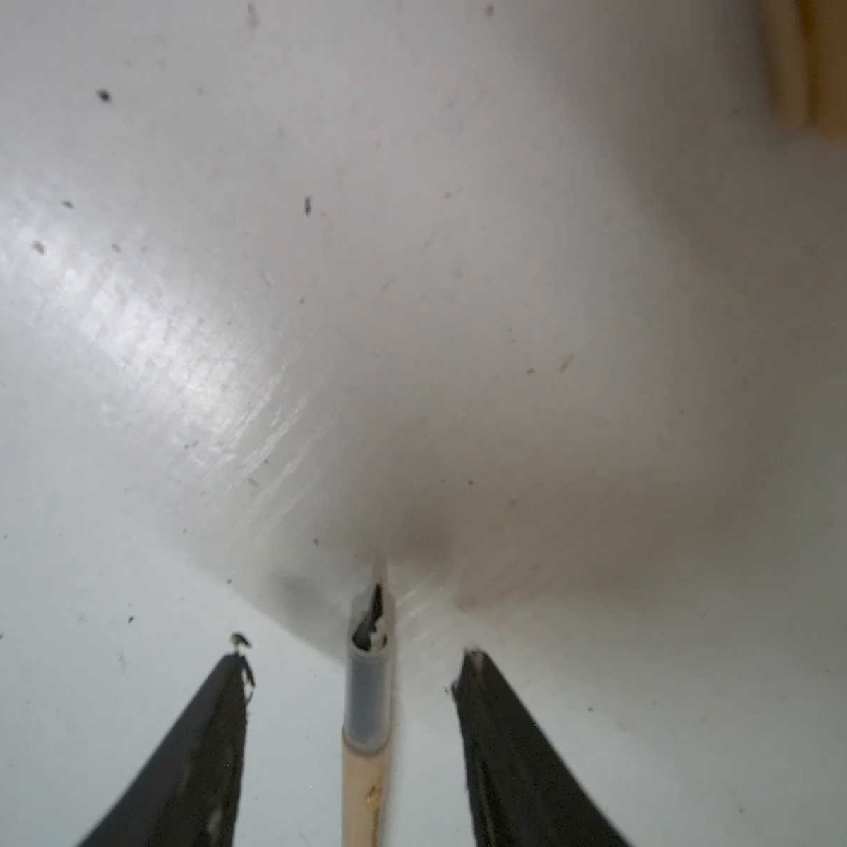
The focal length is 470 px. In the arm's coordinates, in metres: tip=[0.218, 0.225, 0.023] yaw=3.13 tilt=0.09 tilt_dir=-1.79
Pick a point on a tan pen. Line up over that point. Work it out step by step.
Tan pen: at (367, 728)
Where the gripper would land: (347, 623)
Gap right in the picture ≈ 0.004 m
Gap up in the picture ≈ -0.027 m
Picture right, in the arm's axes = (cos(yaw), sin(yaw)) = (cos(3.13), sin(3.13)) = (-1.000, 0.012)
Picture up, in the arm's axes = (-sin(yaw), cos(yaw)) = (-0.012, -1.000)
Move = gap right × picture right + gap up × picture up = 0.004 × (-1.000, 0.012) + (-0.027) × (-0.012, -1.000) = (-0.004, 0.027) m
New position = tip + move = (0.218, 0.225) + (-0.004, 0.027) = (0.214, 0.252) m
Distance to move = √((-0.004)² + 0.027²) = 0.027 m
Lined up before moving (within 0.02 m)? 0.027 ≥ 0.02, so no
